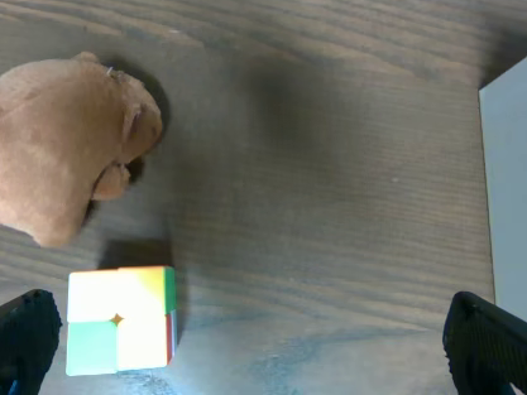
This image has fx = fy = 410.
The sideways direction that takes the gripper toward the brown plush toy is left.
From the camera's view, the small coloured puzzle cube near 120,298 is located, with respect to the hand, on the left.
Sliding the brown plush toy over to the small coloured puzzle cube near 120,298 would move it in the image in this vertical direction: down.
